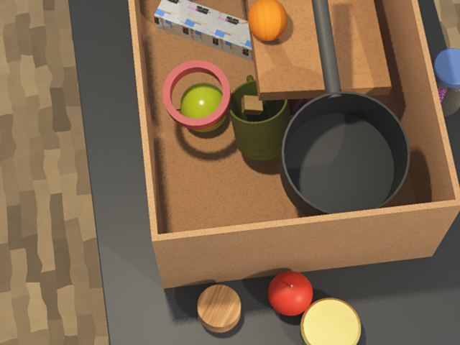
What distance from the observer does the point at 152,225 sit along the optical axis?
1.27 meters

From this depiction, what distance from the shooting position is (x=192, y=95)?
1.50m

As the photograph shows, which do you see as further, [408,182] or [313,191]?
[408,182]

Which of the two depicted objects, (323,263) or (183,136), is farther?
(183,136)

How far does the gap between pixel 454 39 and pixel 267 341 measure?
122.3 cm

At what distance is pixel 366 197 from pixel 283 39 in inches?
10.26

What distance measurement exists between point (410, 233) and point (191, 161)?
36.5 centimetres

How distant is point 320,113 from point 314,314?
0.28m

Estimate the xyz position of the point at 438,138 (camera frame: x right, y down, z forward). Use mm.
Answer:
(278, -46, 1339)

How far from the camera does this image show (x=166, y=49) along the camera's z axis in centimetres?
161.6

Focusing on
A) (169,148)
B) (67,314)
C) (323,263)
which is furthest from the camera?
(67,314)

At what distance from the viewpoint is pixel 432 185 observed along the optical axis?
4.596 ft

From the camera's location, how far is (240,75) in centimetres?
159.8

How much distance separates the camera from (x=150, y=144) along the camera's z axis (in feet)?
4.58

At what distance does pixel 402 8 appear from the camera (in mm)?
1460

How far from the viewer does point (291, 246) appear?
4.448 feet

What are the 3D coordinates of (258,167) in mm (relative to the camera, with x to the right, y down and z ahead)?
(44, -8, 1538)
